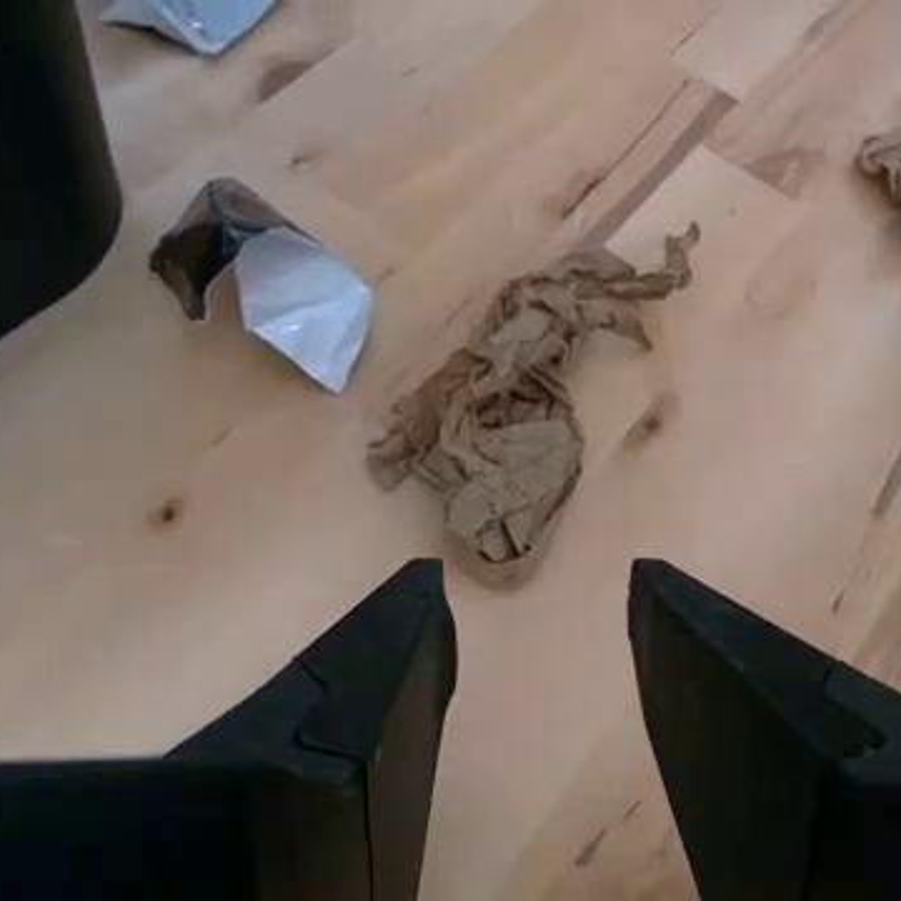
* **the brown crumpled paper at x=501, y=429 forward offset from fingertips along the approach axis (cm):** 12
